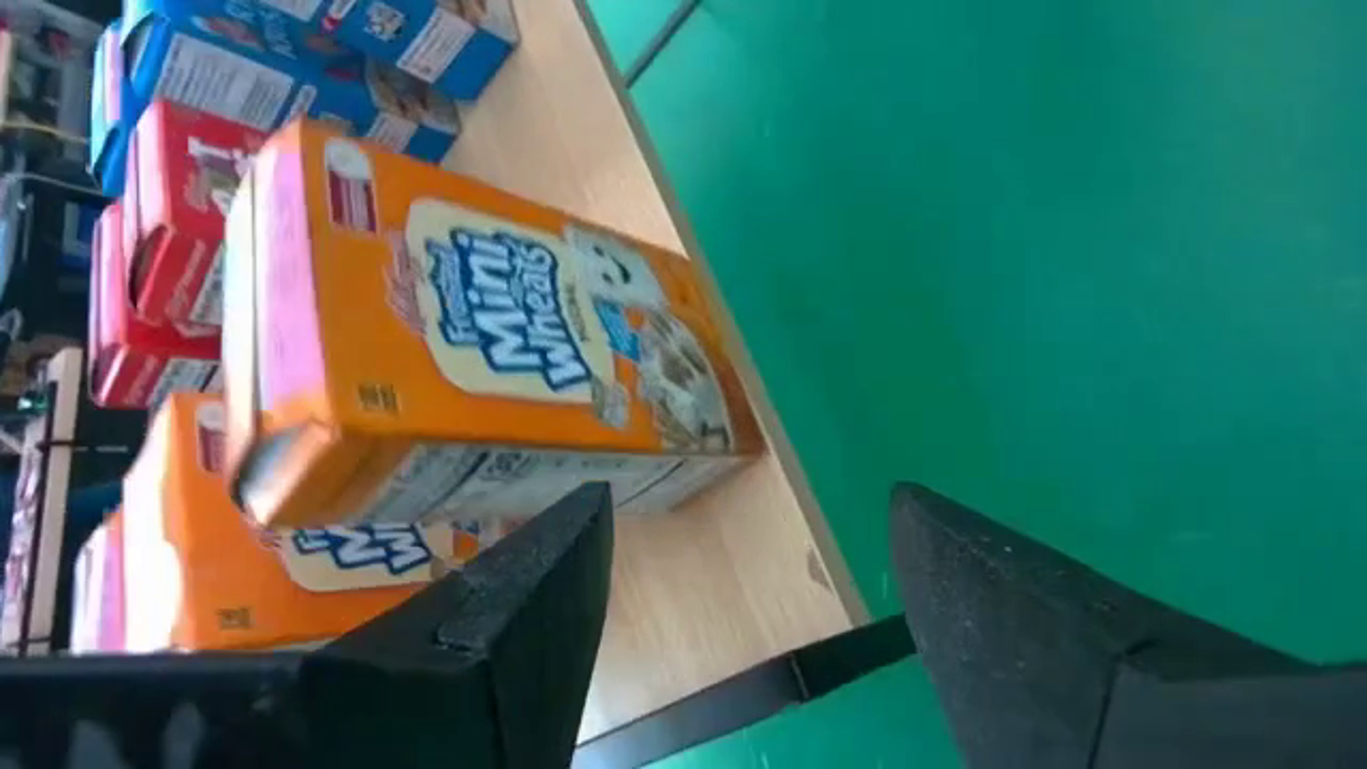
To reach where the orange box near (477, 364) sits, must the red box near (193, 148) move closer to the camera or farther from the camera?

closer

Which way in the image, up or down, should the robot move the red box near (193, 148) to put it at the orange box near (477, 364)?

down

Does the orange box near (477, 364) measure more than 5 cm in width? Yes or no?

Yes

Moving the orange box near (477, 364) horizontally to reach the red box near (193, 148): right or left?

left

